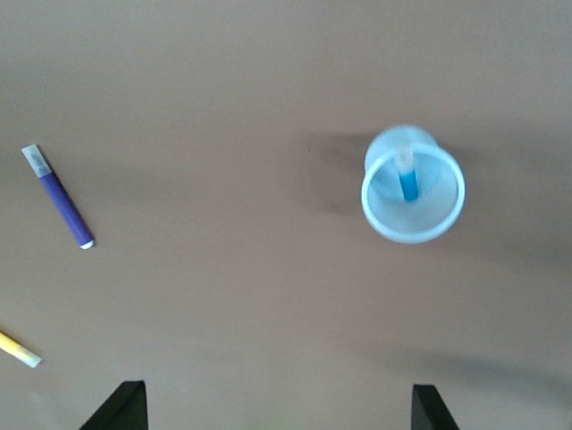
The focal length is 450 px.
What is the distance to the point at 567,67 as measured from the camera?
16.62 inches

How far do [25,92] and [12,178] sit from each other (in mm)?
107

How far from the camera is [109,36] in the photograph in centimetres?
47.3

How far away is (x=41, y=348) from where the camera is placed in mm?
655

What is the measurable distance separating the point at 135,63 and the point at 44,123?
0.131 m

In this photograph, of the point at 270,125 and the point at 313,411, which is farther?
the point at 313,411

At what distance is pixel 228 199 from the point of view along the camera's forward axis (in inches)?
20.66

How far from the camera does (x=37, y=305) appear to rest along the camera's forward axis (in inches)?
24.59

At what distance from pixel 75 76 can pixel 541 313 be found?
1.962 ft

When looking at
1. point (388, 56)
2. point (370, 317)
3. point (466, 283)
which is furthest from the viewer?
point (370, 317)

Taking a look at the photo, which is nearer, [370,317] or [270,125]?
[270,125]

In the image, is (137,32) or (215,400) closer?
(137,32)

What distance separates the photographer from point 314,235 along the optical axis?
528mm

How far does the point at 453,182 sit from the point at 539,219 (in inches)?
5.94

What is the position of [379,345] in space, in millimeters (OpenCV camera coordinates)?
(123, 170, 577)

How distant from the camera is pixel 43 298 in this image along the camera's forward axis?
24.36 inches

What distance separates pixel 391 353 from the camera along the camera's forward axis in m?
0.579

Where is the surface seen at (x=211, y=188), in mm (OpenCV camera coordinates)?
(-83, -30, 522)

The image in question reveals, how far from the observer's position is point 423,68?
44.1 centimetres

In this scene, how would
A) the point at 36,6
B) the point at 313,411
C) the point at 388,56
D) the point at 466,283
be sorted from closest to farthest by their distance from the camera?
the point at 388,56, the point at 36,6, the point at 466,283, the point at 313,411

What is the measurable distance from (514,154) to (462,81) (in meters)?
0.096

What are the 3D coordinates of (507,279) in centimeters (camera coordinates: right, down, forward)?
(26.3, 7.7, 51.7)

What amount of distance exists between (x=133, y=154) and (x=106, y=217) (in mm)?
92
